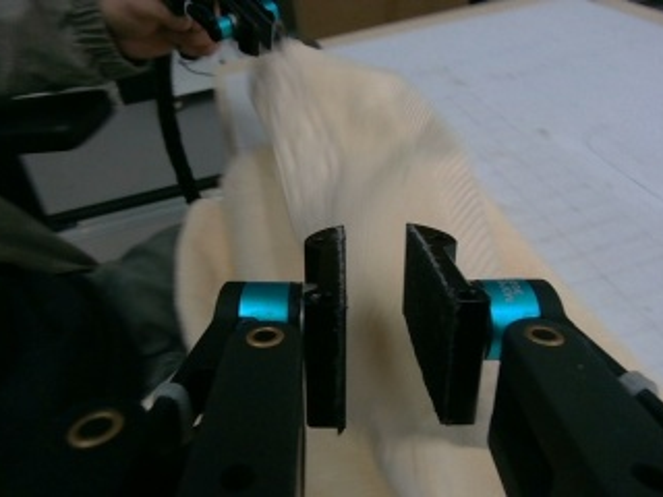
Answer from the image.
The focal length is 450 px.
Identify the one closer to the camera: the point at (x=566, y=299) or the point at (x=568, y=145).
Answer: the point at (x=566, y=299)
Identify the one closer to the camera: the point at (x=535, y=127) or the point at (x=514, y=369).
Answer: the point at (x=514, y=369)
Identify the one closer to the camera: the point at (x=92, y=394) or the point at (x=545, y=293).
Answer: the point at (x=545, y=293)
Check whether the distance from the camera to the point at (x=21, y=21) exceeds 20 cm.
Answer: yes
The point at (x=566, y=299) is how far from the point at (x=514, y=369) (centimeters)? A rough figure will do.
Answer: about 22 cm
